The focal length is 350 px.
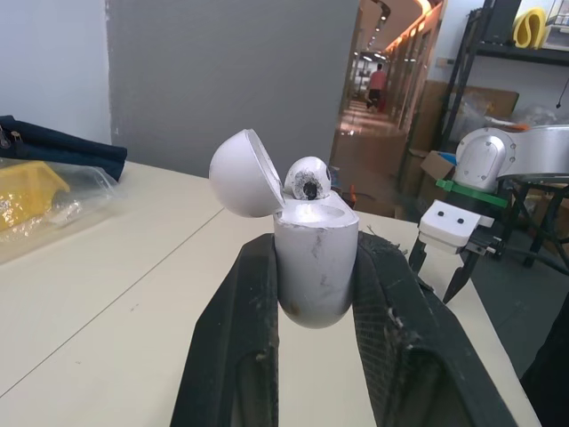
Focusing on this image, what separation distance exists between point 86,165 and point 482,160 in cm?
56.0

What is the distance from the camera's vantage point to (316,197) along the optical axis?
0.09 metres

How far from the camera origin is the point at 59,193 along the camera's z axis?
0.46 metres

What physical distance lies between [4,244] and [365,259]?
428mm

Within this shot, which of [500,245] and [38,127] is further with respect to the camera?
[38,127]

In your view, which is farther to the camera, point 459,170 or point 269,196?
point 459,170

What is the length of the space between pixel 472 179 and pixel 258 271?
35.7 centimetres

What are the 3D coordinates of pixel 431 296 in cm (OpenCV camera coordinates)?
(2.7, 1.5, 6.7)

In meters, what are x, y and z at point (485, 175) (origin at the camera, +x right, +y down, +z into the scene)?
(0.203, -0.041, 0.360)

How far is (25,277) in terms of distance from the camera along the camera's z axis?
0.34m

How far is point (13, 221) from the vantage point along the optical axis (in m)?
0.39

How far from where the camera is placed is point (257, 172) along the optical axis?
77 millimetres

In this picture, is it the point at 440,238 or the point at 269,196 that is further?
the point at 440,238

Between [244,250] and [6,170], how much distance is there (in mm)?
477

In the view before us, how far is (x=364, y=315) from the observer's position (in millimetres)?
76

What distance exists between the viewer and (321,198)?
8.6 cm

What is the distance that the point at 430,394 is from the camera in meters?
0.06

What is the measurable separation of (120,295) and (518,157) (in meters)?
0.41

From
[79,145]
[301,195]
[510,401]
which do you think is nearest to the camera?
[301,195]

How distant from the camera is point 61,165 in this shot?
496mm

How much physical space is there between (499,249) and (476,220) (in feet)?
0.11

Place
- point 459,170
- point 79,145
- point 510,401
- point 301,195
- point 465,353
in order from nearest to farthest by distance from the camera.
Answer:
point 465,353
point 301,195
point 510,401
point 459,170
point 79,145

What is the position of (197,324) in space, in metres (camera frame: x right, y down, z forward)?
(-0.017, 0.020, 0.066)
